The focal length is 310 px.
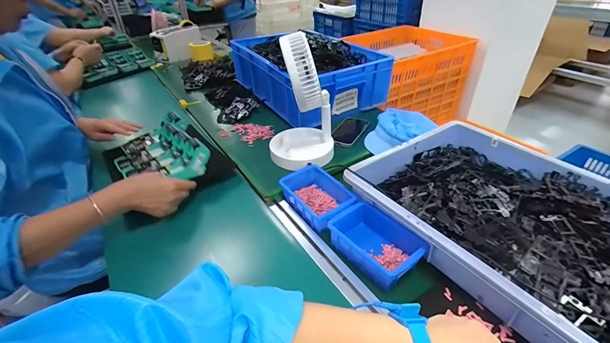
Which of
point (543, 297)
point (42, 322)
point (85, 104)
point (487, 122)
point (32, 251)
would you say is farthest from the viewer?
point (487, 122)

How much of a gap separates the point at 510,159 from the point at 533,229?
8.50 inches

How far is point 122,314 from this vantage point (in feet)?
0.707

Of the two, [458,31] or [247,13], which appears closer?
[458,31]

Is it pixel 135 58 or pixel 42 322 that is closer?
pixel 42 322

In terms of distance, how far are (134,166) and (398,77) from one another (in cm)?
95.0

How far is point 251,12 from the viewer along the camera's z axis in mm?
2023

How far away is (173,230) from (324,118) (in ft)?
1.326

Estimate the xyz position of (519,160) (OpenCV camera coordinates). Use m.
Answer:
(0.445, -0.022, 0.632)

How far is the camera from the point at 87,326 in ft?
0.709

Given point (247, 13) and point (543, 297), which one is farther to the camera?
point (247, 13)

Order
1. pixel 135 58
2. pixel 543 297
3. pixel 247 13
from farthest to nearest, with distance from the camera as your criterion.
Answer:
pixel 247 13 > pixel 135 58 > pixel 543 297

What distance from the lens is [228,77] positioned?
1.140m

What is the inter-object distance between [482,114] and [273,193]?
1.599 m

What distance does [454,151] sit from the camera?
0.699m

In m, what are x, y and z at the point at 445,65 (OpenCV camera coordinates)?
(0.591, -0.448, 1.284)

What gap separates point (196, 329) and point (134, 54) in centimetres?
137.8

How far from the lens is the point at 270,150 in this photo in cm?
73.6

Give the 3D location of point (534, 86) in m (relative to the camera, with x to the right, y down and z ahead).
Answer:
(1.754, -0.646, 2.331)

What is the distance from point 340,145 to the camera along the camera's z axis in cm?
78.5

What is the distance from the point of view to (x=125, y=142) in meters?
0.770

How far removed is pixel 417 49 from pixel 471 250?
1.348m

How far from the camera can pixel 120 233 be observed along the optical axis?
0.576m
